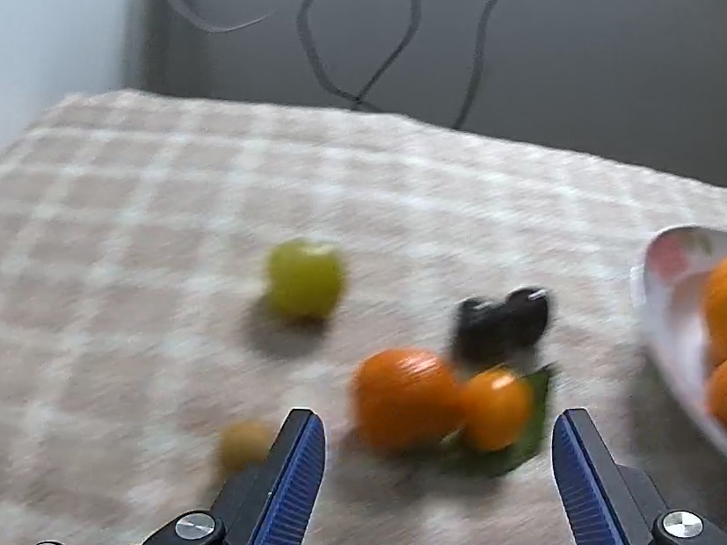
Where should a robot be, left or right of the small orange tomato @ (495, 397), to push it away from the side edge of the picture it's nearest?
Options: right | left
right
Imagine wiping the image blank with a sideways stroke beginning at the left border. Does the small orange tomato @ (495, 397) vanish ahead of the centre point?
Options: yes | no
no
